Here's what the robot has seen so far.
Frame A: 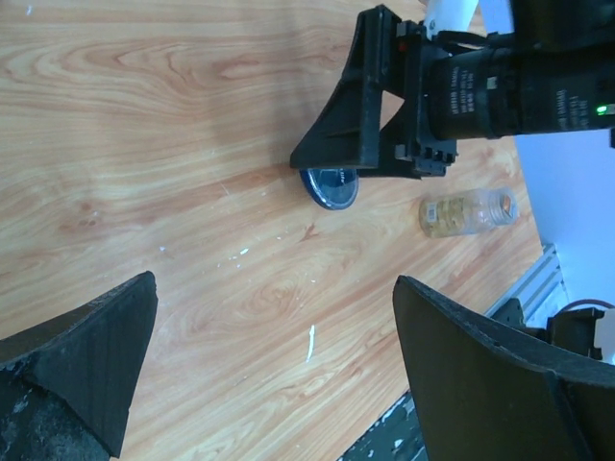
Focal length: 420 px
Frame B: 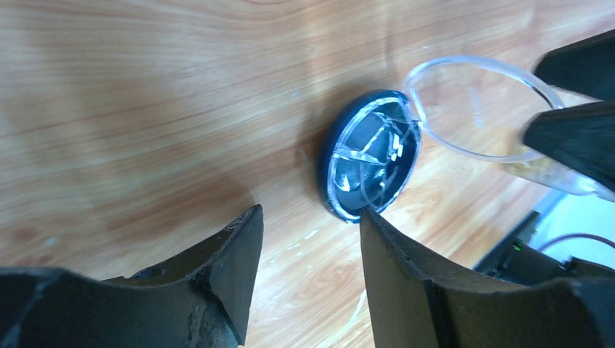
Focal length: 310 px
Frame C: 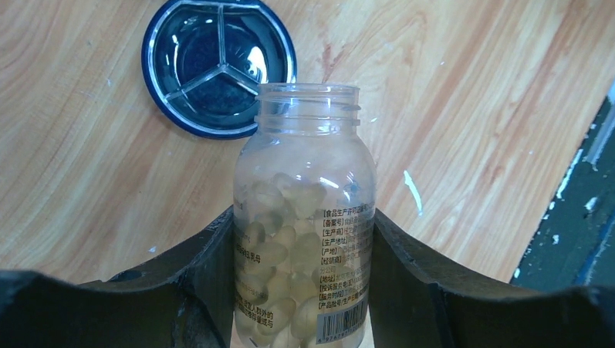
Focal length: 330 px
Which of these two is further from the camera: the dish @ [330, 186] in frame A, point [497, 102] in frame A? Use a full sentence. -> Between the dish @ [330, 186] in frame A and point [497, 102] in frame A, the object deeper in the scene is the dish @ [330, 186] in frame A.
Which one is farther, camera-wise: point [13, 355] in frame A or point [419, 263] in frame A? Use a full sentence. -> Measured from the camera, the farther of point [13, 355] in frame A and point [419, 263] in frame A is point [419, 263] in frame A.
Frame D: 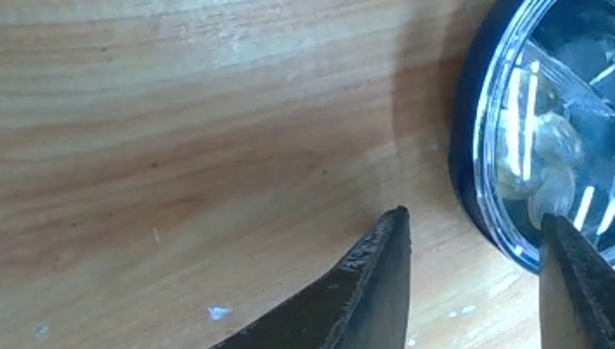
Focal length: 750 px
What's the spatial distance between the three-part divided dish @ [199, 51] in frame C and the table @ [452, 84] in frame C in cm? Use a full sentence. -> A string stretched from the three-part divided dish @ [199, 51] in frame C to the table @ [452, 84] in frame C would measure 15.9 centimetres.
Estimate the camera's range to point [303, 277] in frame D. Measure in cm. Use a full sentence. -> Point [303, 277] in frame D appears at a camera distance of 15.0 centimetres.
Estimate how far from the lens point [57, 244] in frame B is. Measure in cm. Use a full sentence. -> The camera sees point [57, 244] in frame B at a depth of 10.5 centimetres.
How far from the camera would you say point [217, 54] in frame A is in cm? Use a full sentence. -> The distance between the lens and point [217, 54] in frame A is 34.4 centimetres.
